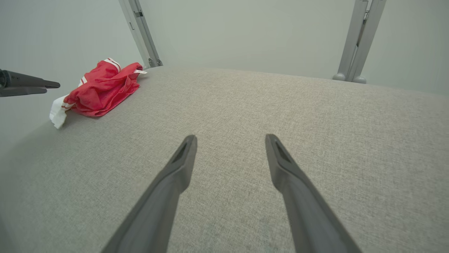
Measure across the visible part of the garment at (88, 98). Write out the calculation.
Real span ≈ 24.8 cm
Opposite edges: (54, 125), (134, 63)
Span in pixels = √((134 - 54)² + (125 - 63)²) = 101 px
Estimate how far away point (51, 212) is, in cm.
20.8
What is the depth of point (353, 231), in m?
0.14
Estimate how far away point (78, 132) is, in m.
0.32
